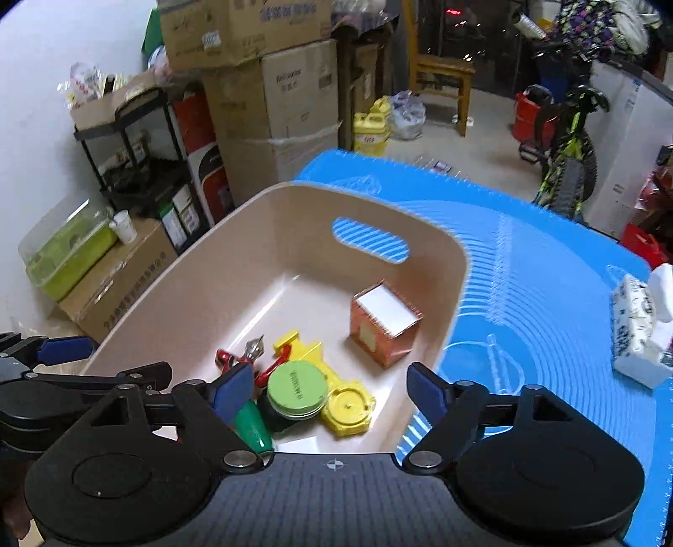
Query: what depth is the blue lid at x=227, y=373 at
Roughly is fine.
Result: not in the image
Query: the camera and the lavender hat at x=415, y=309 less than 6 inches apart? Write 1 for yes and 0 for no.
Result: lavender hat not found
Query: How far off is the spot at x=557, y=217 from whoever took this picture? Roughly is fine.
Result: 17 inches
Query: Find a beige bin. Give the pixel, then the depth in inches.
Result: x=202, y=302, 11 inches
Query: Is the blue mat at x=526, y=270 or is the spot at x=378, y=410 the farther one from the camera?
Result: the blue mat at x=526, y=270
